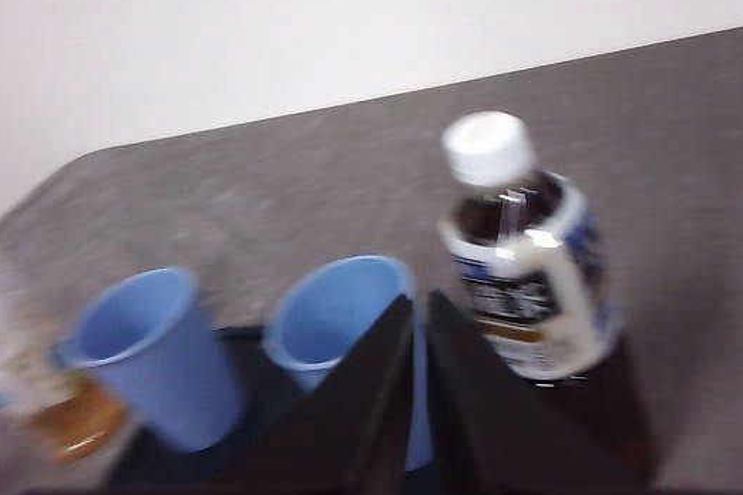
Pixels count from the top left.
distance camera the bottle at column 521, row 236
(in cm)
26.6 cm
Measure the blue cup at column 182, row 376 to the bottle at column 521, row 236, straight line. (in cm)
25.7 cm
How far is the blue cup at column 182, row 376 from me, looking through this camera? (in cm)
40.4 cm
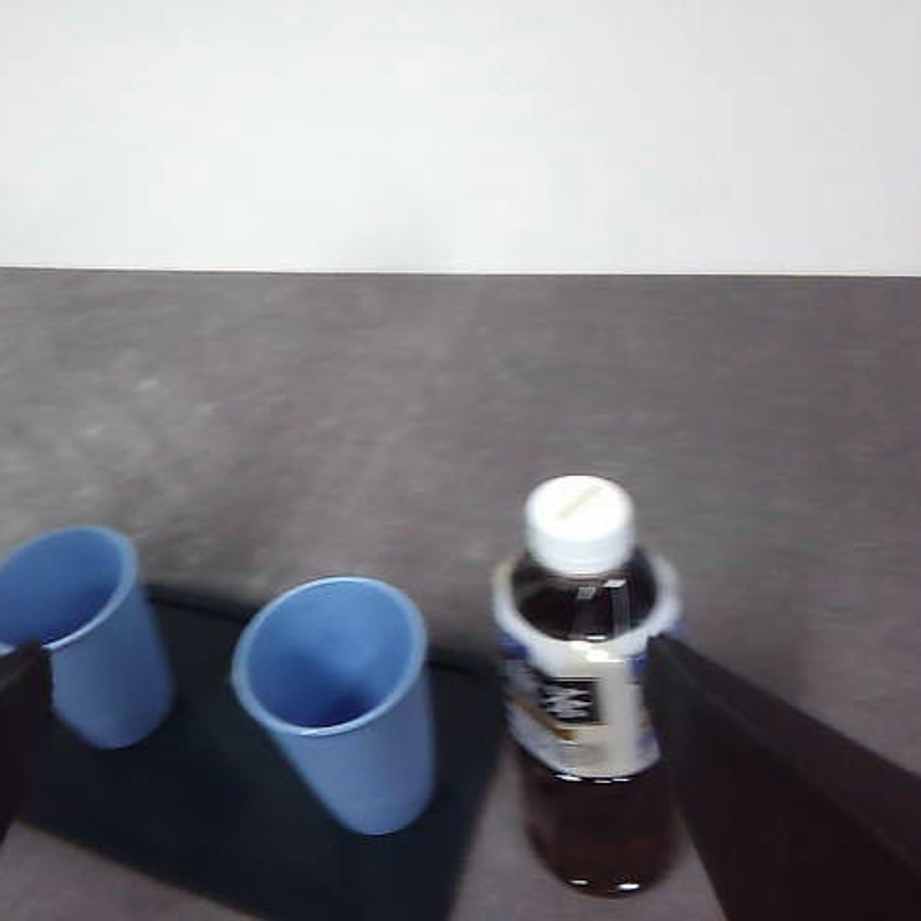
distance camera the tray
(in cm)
44.2 cm
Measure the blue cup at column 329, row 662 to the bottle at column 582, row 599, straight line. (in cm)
17.6 cm
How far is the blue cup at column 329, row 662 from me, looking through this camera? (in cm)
42.3 cm
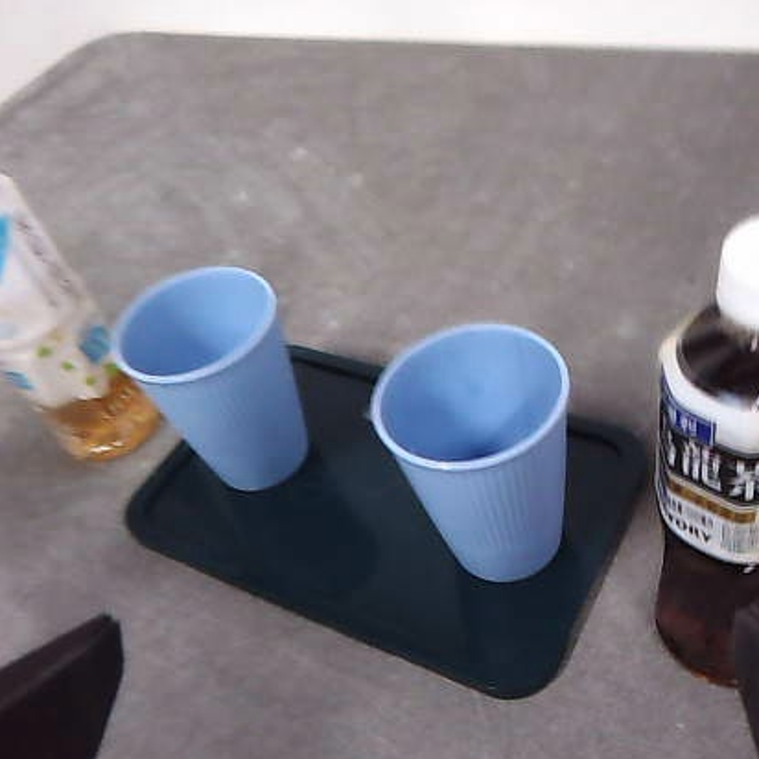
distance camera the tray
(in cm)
43.4 cm
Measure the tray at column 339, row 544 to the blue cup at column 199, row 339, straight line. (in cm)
13.6 cm
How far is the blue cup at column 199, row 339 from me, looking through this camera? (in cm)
45.3 cm
